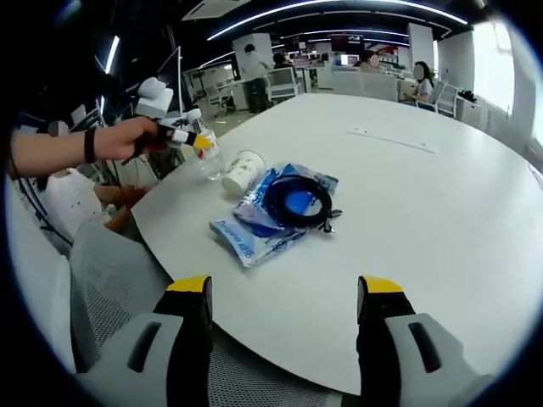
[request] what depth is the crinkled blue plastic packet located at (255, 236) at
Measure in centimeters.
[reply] ~27.2 cm
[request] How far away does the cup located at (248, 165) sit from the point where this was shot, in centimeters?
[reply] ~34.1 cm
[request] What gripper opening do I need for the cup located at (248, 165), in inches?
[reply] ~2.1 in
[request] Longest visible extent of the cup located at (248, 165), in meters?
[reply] ~0.099 m
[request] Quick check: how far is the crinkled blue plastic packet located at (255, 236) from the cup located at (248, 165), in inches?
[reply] ~5.6 in
